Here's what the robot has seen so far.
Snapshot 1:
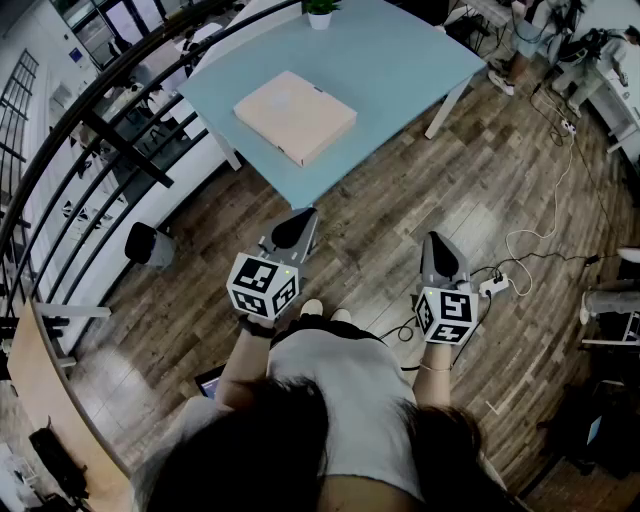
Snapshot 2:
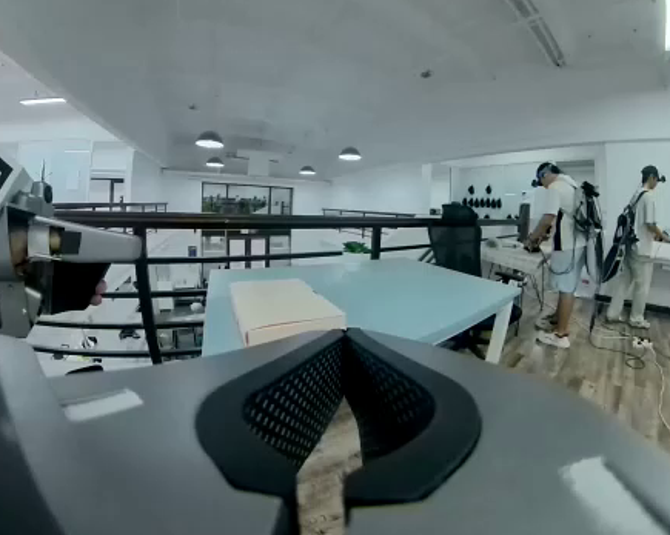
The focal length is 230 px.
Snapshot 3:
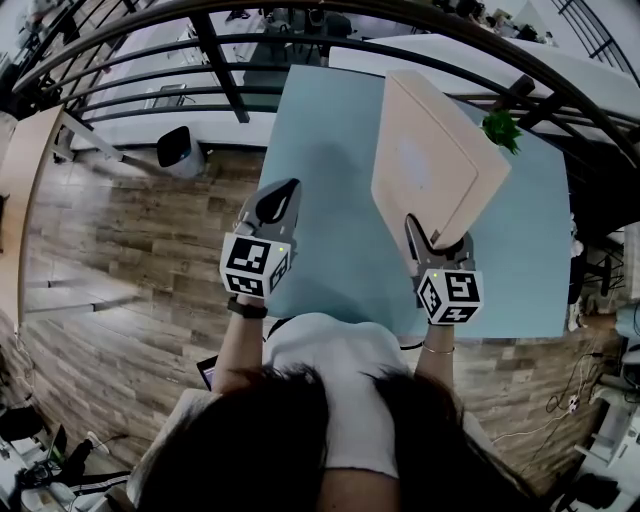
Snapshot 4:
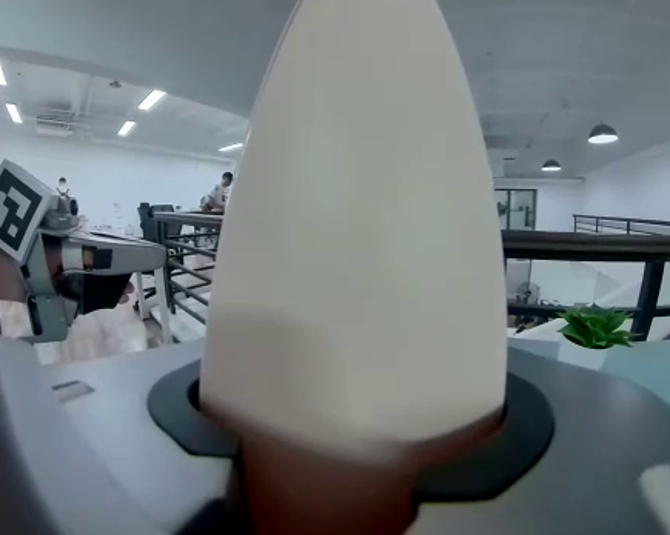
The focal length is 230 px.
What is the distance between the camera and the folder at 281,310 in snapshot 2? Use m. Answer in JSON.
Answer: {"result_m": 0.59}
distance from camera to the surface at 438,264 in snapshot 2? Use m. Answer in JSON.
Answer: {"result_m": 1.68}
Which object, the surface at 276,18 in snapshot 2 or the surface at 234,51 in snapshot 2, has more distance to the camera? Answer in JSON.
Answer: {"result": "surface at 234,51 in snapshot 2"}
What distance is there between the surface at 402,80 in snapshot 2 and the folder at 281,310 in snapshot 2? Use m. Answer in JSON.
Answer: {"result_m": 4.42}
